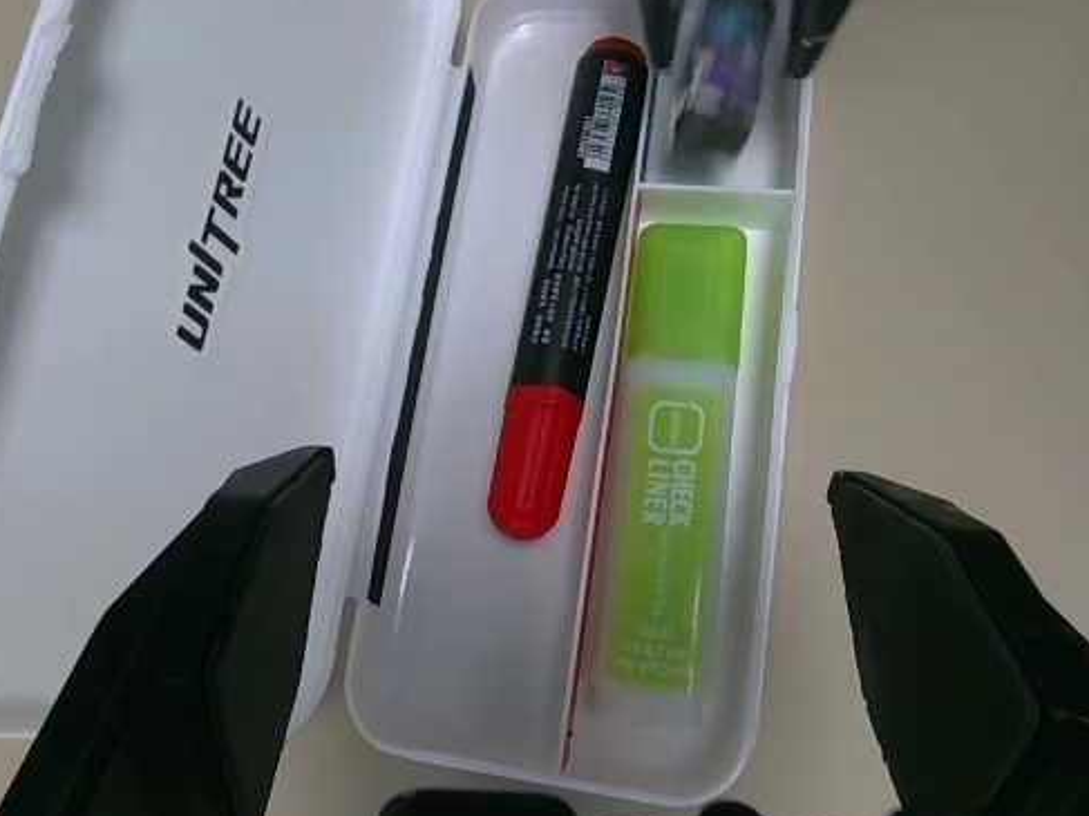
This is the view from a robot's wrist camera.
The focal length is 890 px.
Operator: The red marker length (centimetres)? Number only.
Robot: 12.5
Operator: How wide must the gripper open to fit around the red marker (centimetres)? Number only.
Robot: 1.7
Operator: Report the depth value at the white pencil case. Answer in centimetres. Number only.
Robot: 16.4
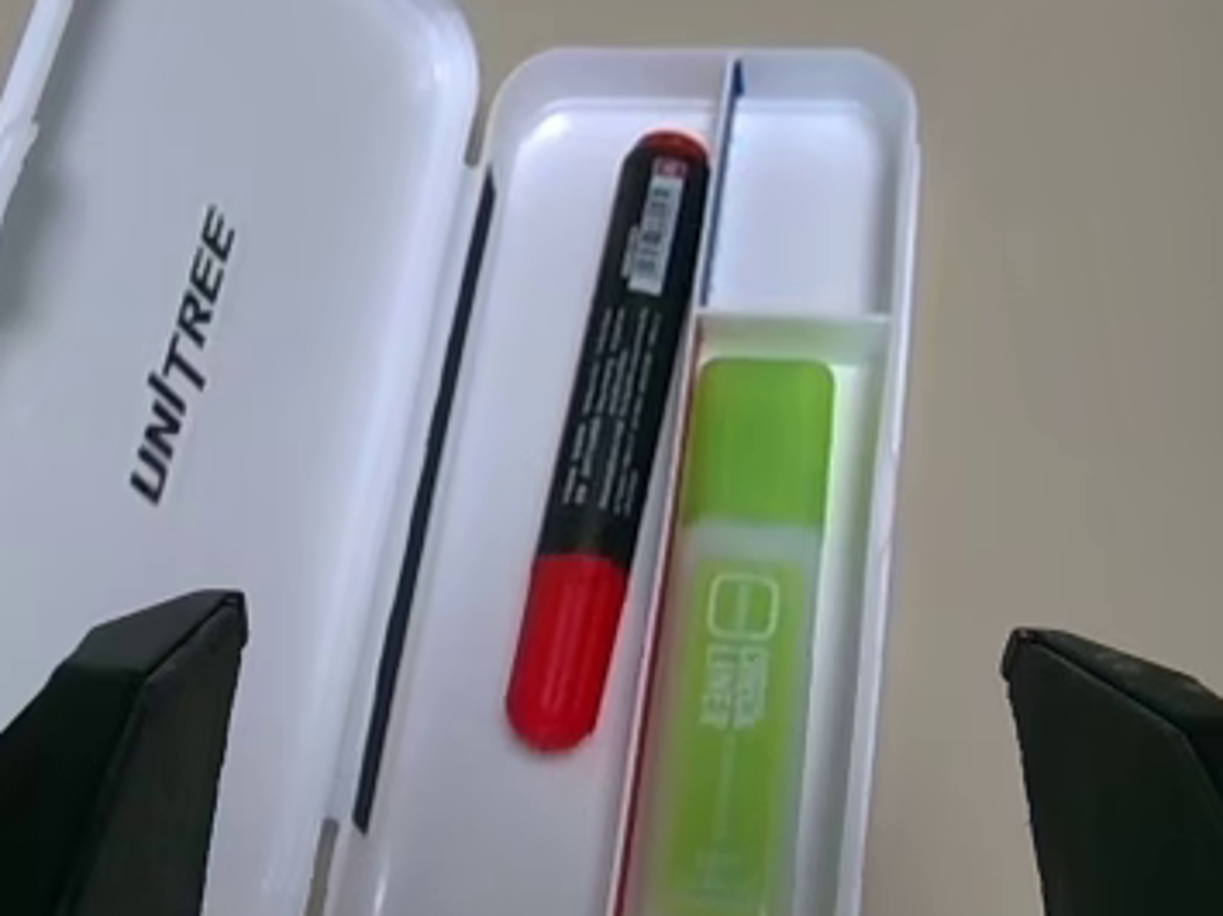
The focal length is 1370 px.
Operator: How wide must the gripper open to fit around the marker (centimetres)? Number only.
Robot: 1.8
Operator: Report the depth value at the highlighter. Answer in centimetres. Number only.
Robot: 23.3
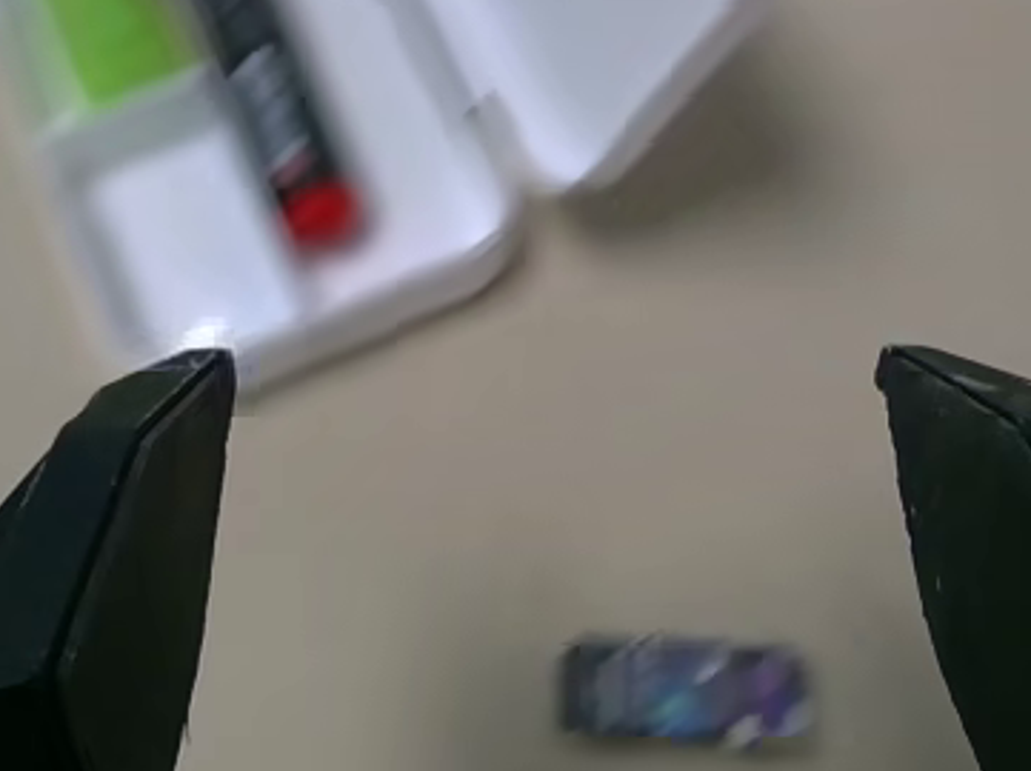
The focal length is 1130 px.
Operator: How wide must the gripper open to fit around the tiny dark block (centimetres)? Number only.
Robot: 1.9
Operator: Report the depth value at the tiny dark block. Answer in centimetres. Number only.
Robot: 20.3
